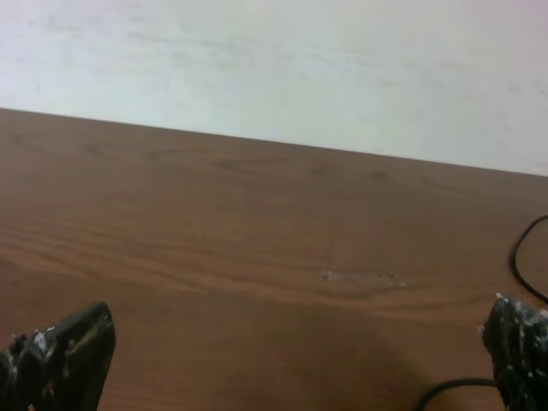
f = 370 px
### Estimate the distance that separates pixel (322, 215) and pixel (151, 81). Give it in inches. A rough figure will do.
14 inches

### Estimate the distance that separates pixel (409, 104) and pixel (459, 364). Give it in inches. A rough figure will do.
16 inches

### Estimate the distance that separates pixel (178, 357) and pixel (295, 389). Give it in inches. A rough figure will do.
3 inches

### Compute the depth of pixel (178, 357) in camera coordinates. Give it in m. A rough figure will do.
0.27 meters

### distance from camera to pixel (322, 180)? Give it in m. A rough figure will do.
0.51 meters

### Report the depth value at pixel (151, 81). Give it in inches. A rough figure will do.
23 inches

